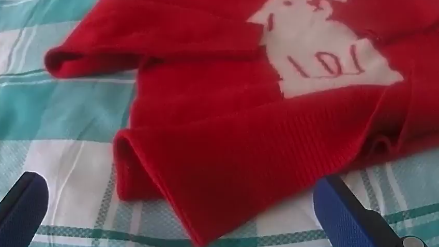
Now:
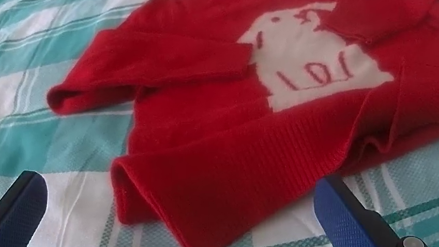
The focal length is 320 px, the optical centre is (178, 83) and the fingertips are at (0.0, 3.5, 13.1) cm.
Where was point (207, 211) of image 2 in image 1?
[215, 194]
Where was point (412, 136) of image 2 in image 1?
[418, 140]
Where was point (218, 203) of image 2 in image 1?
[226, 187]
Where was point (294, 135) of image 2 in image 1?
[307, 124]
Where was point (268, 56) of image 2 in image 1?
[279, 39]
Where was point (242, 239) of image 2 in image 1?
[246, 225]
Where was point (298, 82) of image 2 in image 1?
[309, 69]
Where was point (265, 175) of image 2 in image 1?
[275, 162]
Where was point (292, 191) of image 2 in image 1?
[301, 181]
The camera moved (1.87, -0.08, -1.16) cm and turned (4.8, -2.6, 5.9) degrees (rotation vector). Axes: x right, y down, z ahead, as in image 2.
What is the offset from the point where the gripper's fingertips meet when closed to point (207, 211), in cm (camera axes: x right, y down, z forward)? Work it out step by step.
Match in image 1: (215, 194)
Lens distortion: small
With the camera's turn undone = (215, 194) rotated by (-4.8, 2.6, -5.9) degrees = (244, 220)
Disparity in x = 244 - 207 = 37 px
Pixels from centre = 244 - 178 = 66 px
Depth = (focal length * move right - pixels from centre * move ahead) / disparity = (320 * 1.87 - 66 * (-1.16)) / 37 = (598.4 - (-76.56)) / 37 = 674.96 / 37 = 18.2 cm
Right of the camera ~ 1.8 cm
Down from the camera ~ 7.7 cm
From the fingertips = (right, down, depth) - fingertips = (1.8, 7.7, 18.2) - (0.0, 3.5, 13.1) = (1.8, 4.2, 5.1) cm
Between the fingers? no
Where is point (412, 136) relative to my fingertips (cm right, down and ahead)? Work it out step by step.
Match in image 1: (418, 140)
Lens distortion: too large to triangulate
Depth ~ 18.0 cm
Right of the camera ~ 16.5 cm
Down from the camera ~ 3.7 cm
From the fingertips = (right, down, depth) - fingertips = (16.5, 3.7, 18.0) - (0.0, 3.5, 13.1) = (16.5, 0.2, 4.9) cm
Between the fingers? no
